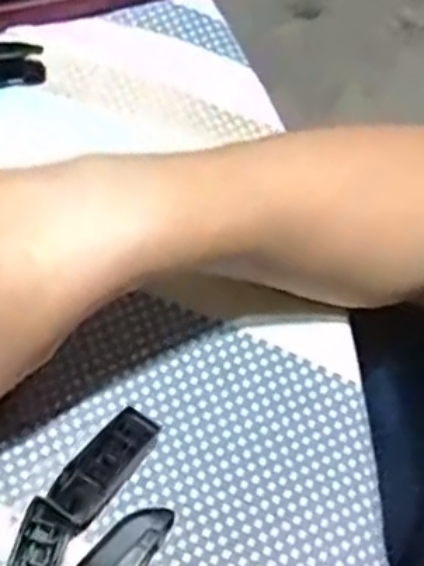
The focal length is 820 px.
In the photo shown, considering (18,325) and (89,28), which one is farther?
(89,28)

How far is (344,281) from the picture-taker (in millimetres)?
331

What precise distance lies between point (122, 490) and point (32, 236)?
11.7cm

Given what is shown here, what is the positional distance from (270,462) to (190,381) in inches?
1.84

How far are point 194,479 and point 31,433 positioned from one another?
67 millimetres

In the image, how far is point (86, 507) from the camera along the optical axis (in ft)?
0.996

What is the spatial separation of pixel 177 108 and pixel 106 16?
0.067 m

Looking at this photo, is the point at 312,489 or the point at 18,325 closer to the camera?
the point at 18,325

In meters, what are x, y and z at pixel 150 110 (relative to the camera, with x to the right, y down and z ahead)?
(-0.030, -0.084, 0.411)

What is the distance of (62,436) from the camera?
0.319 meters

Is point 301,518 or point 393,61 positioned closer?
point 301,518

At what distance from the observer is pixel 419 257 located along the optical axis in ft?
1.131

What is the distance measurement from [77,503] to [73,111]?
0.666 ft

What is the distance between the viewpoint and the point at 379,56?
159.1cm

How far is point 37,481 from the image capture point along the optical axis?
0.310 metres

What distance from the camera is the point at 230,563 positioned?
298mm

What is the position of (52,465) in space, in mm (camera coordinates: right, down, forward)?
(-62, 71, 313)

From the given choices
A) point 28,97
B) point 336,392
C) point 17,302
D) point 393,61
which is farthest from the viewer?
point 393,61

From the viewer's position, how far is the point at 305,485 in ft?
1.033

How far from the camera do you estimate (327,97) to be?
1721mm

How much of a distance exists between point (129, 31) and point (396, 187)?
0.169 meters

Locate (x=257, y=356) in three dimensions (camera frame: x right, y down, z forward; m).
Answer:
(0.019, 0.031, 0.341)

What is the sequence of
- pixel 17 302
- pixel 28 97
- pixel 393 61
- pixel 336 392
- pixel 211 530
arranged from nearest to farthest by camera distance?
pixel 17 302 < pixel 211 530 < pixel 336 392 < pixel 28 97 < pixel 393 61
